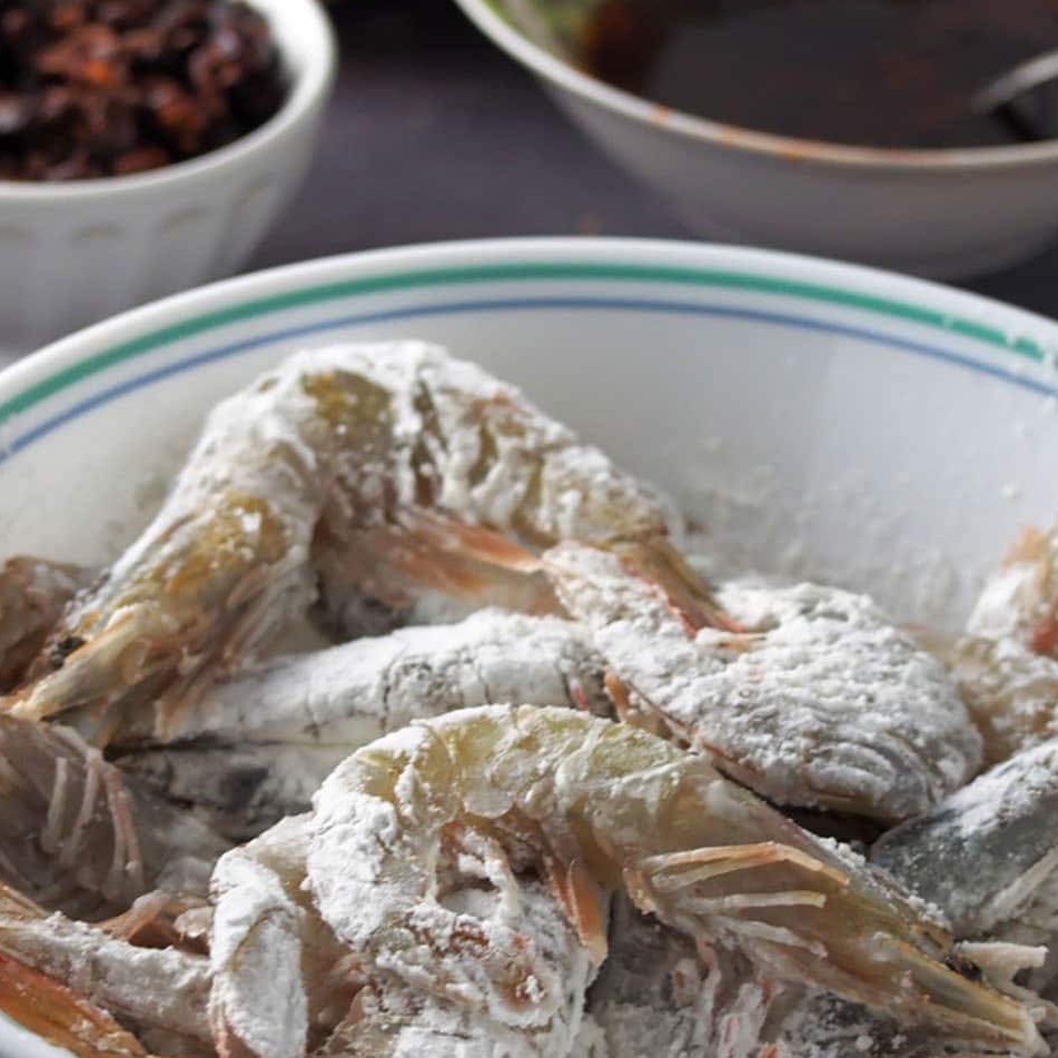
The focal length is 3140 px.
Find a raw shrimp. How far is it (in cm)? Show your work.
Position in the image: (623, 846)
Endpoints: (318, 798), (1029, 1011)
Apparent size = √((1029 - 318)² + (1011 - 798)²) = 742 px
Actual size ≈ 9.5 cm
Distance from the camera = focal length × actual size / apparent size = 3140 × 9.5 / 742 = 40.2 cm
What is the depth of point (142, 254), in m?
0.579
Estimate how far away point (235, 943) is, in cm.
38.9
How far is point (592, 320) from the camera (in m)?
0.504
